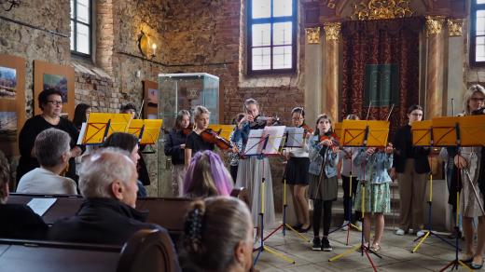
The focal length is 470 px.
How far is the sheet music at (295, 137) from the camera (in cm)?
536.7
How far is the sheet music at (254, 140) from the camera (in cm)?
487.9
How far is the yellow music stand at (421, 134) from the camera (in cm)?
487.9
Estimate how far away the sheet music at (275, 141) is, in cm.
491.0
